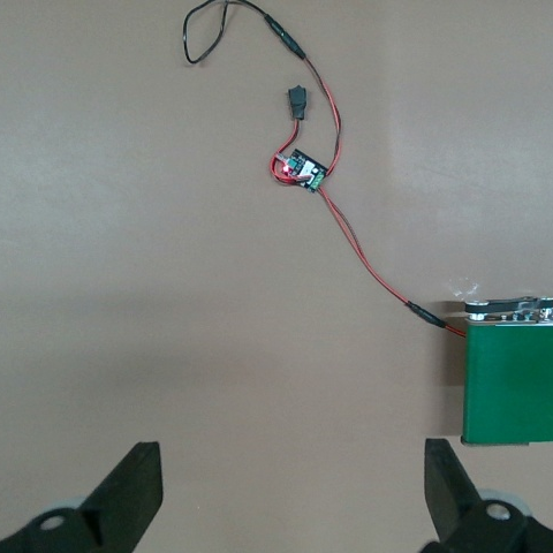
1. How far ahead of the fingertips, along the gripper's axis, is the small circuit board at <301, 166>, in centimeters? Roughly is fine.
about 41 centimeters
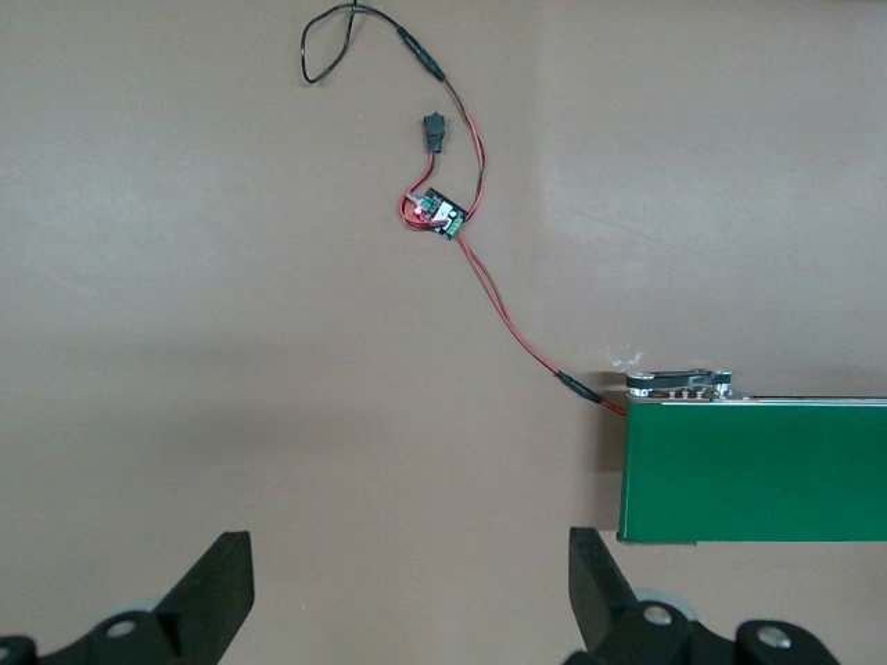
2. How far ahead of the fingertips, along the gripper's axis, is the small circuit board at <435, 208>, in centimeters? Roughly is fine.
about 42 centimeters
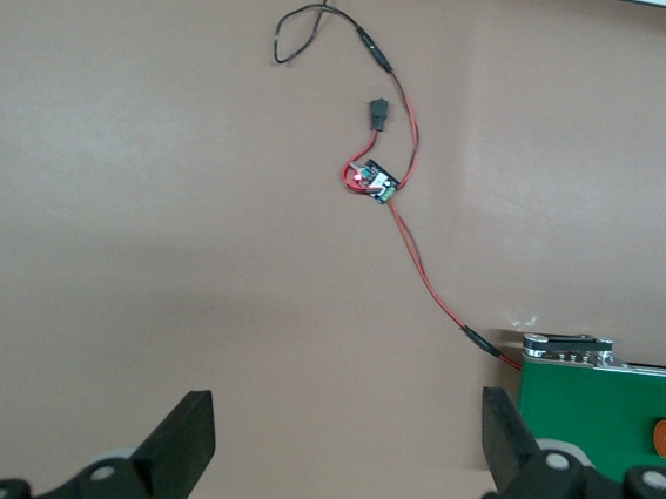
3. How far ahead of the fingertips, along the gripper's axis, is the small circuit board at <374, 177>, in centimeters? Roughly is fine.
about 41 centimeters
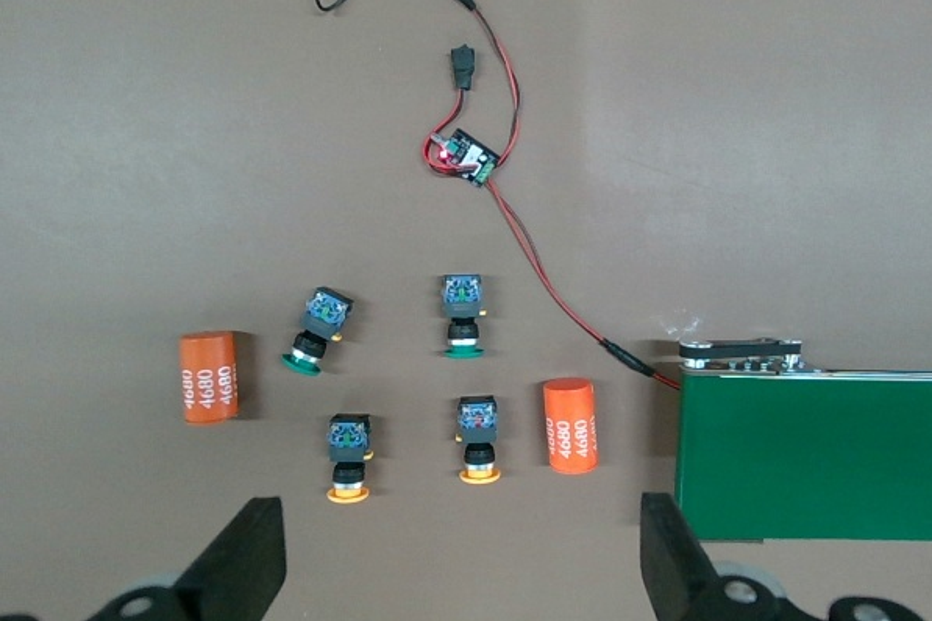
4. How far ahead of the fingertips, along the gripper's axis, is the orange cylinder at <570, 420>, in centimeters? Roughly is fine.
about 38 centimeters
